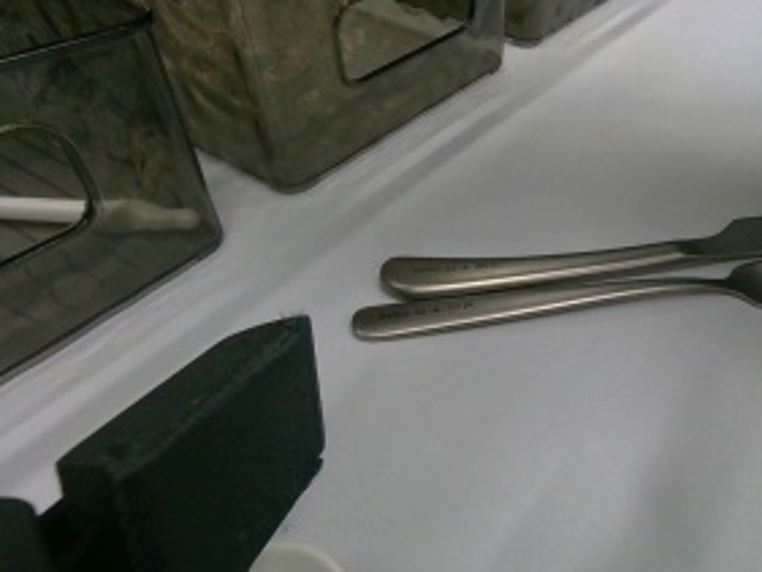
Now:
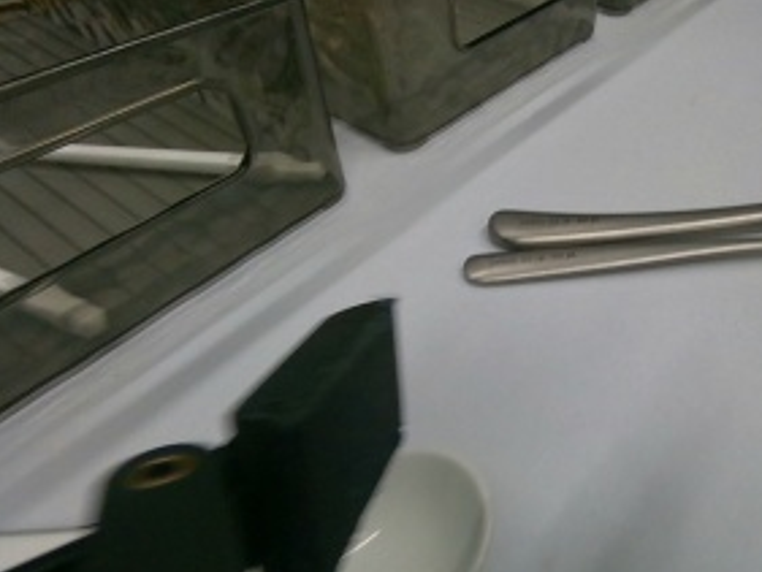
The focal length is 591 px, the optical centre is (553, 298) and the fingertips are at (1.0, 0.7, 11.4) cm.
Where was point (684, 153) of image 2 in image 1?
[592, 189]
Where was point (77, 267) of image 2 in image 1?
out of view
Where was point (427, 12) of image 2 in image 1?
[308, 45]
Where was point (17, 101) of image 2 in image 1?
out of view
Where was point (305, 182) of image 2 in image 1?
[171, 231]
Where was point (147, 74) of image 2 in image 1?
out of view
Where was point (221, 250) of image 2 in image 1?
[67, 312]
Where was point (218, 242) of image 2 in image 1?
[63, 302]
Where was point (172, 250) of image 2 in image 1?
[3, 314]
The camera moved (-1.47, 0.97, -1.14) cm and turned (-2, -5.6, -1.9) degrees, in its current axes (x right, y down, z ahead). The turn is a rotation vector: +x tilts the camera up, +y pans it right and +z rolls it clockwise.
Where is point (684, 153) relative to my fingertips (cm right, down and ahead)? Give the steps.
Same point in image 1: (592, 189)
Lens distortion: small
Without the rotation = (592, 189) rotated by (2, 5.6, 1.9) degrees = (655, 168)
Shift in x = 655 − 684 = -29 px
Pixels from centre = 655 − 553 = 102 px
Depth = (focal length × move right − pixels from centre × move ahead) / shift = (591 × (-1.47) − 102 × (-1.14)) / (-29) = (-868.77 − (-116.28)) / (-29) = -752.49 / (-29) = 25.9 cm
Right of the camera = (x − centre x) × depth / focal length = (684 − 553) × 25.9 / 591 = 5.7 cm
Down from the camera = (y − centre y) × depth / focal length = (153 − 298) × 25.9 / 591 = -6.4 cm
From the fingertips = (right, down, depth) − fingertips = (5.7, -6.4, 25.9) − (1.0, 0.7, 11.4) = (4.7, -7.1, 14.5) cm
Between the fingers? no
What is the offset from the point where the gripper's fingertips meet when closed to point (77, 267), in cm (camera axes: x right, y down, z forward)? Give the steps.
Same point in image 1: out of view, so can't triangulate
Depth ≈ 15.6 cm
Right of the camera = (x − centre x) × depth / focal length = (77 − 553) × 15.6 / 591 = -12.6 cm
Down from the camera = (y − centre y) × depth / focal length = (267 − 298) × 15.6 / 591 = -0.8 cm
From the fingertips = (right, down, depth) − fingertips = (-12.6, -0.8, 15.6) − (1.0, 0.7, 11.4) = (-13.6, -1.5, 4.2) cm
Between the fingers? no
